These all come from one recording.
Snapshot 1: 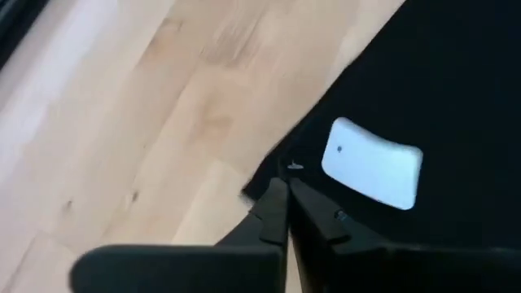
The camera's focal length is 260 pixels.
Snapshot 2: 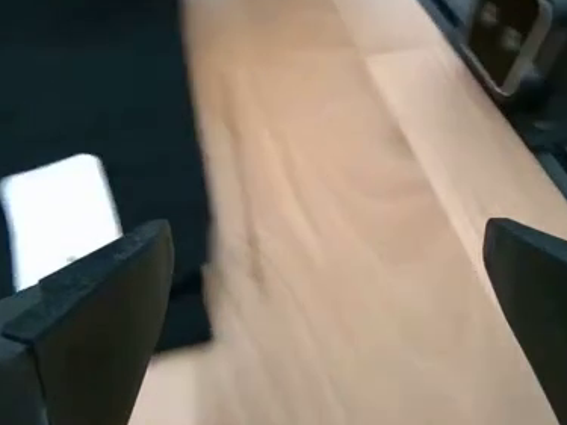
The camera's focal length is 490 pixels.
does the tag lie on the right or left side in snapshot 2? left
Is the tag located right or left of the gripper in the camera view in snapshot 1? right
